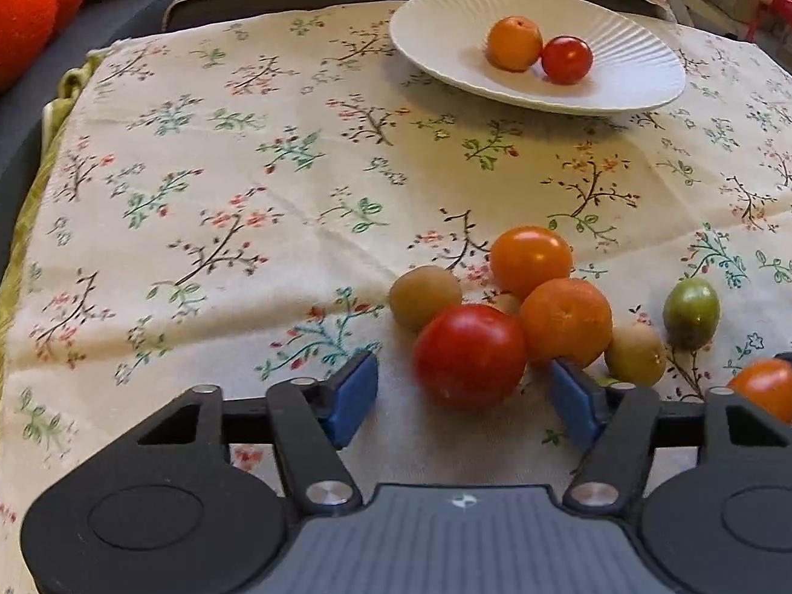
The physical width of the red tomato located at (x=471, y=353) comes out to 1.5 inches.
Seen from the camera, the white plate lies at a depth of 12.1 inches.
Of the pair the red tomato located at (x=471, y=353) and the orange fruit located at (x=514, y=42), the one farther out is the orange fruit.
